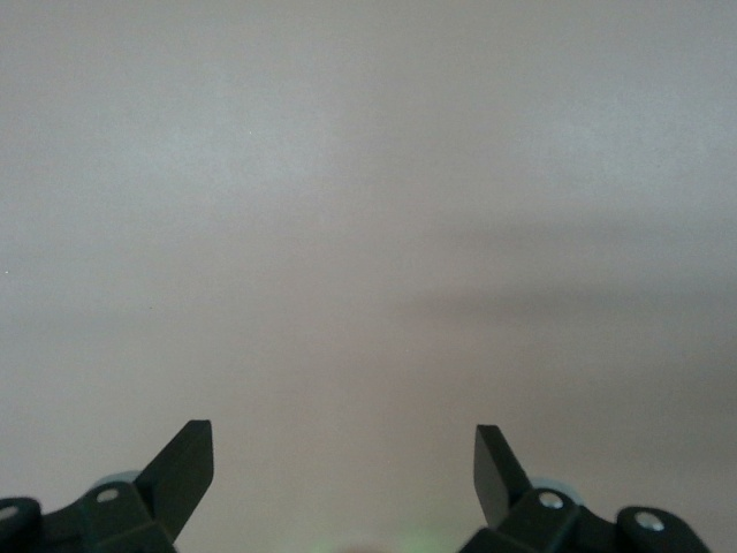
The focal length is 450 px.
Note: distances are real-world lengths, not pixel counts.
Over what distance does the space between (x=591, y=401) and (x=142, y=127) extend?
27.42 inches

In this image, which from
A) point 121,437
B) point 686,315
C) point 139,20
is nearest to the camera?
point 139,20

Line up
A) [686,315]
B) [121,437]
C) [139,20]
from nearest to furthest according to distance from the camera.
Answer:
[139,20], [686,315], [121,437]

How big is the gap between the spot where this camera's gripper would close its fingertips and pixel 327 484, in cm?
54.0

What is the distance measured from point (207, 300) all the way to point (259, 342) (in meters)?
0.089

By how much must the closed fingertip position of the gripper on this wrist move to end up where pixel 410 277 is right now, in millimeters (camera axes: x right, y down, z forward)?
(61, -68, 423)

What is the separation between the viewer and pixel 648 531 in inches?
3.62

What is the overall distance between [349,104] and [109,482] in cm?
51.2

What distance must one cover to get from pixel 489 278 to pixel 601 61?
0.293 metres

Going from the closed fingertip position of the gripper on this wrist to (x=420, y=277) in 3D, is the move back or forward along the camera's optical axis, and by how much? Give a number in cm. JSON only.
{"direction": "forward", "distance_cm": 42.2}

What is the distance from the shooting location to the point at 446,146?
0.555m

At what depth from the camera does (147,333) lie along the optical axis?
60.7 centimetres

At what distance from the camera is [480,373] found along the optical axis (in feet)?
2.008

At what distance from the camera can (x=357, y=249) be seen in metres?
0.581

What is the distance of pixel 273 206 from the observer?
57.2 centimetres

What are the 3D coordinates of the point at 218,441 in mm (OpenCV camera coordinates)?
(-221, 230, 637)

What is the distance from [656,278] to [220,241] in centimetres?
57.5

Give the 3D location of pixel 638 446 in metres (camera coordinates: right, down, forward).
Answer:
(0.379, 0.235, 0.629)

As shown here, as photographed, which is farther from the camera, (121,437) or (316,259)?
(121,437)

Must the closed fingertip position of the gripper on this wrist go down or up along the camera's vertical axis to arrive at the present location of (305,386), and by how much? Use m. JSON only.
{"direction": "down", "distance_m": 0.083}

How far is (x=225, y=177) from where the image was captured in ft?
1.855

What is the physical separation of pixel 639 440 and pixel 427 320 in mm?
352

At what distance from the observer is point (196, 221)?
57.7 centimetres

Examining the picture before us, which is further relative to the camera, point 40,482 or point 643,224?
point 40,482

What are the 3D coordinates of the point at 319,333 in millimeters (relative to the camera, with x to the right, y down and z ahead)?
(-71, 70, 603)

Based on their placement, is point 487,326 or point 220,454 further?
point 220,454

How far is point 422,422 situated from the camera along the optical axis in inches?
24.68
